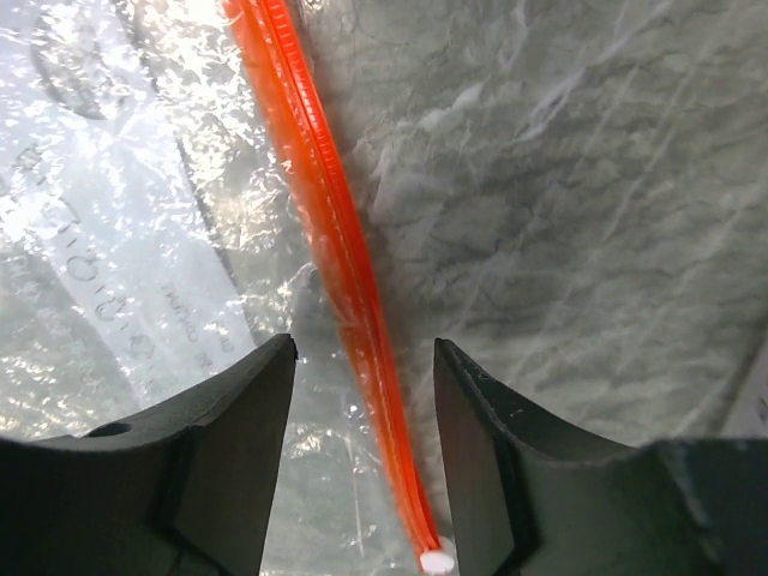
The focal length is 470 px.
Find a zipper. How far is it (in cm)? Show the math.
Position in the image: (337, 240)
Opposite edges: (326, 290), (374, 273)
Span in the image = sqrt((374 - 326)^2 + (290 - 273)^2) = 51 px
Actual span: about 1.7 cm
Depth = focal length * actual span / span in the image = 470 * 1.7 / 51 = 15.7 cm
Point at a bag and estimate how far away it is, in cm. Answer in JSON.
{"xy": [121, 216], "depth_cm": 14.1}
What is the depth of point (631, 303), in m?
0.156
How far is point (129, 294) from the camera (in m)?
0.154
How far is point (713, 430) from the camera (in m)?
0.185
